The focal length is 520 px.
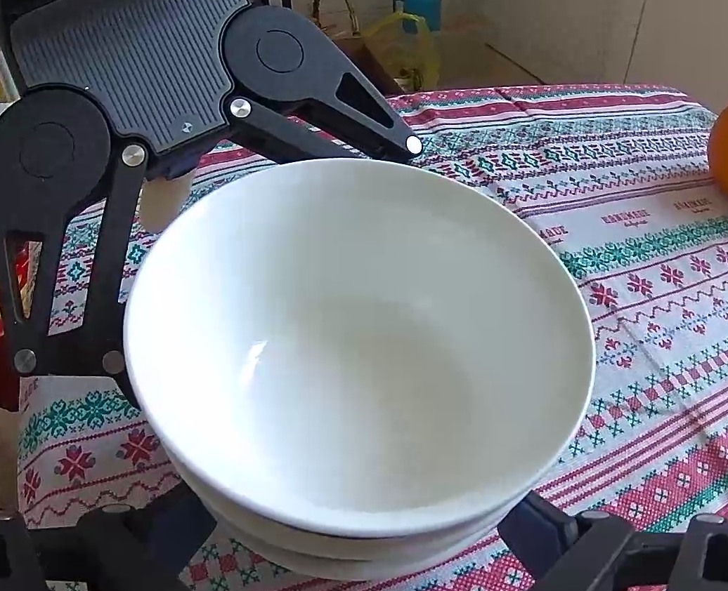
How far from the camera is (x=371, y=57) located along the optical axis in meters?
1.007

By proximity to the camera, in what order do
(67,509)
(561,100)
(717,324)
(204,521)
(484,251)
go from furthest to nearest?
(561,100) → (717,324) → (67,509) → (484,251) → (204,521)

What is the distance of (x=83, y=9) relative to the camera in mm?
129

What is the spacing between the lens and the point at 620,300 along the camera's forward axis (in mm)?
245

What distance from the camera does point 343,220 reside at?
0.147m

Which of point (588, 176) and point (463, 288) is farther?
point (588, 176)

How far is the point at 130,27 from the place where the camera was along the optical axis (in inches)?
5.59

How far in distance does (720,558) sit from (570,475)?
11.9cm

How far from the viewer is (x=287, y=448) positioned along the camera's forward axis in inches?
5.06

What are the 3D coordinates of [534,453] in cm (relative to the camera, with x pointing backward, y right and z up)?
(-9.8, 3.5, -3.1)

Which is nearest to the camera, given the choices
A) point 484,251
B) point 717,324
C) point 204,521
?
point 204,521

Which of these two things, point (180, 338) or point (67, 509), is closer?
point (180, 338)

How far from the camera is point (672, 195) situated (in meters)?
0.314

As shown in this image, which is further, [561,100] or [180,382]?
[561,100]

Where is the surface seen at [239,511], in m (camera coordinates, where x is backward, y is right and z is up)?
(-0.086, -0.022, -0.038)

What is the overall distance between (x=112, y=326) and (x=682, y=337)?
0.252 metres

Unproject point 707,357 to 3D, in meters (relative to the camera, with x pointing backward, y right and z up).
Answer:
(-0.224, 0.174, -0.026)

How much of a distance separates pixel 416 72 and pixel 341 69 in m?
1.180

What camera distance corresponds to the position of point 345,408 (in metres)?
0.138

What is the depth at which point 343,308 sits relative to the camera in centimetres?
15.1

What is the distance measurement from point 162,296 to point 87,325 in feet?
0.147

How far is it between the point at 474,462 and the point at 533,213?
0.661ft

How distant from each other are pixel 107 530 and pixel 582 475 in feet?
0.562
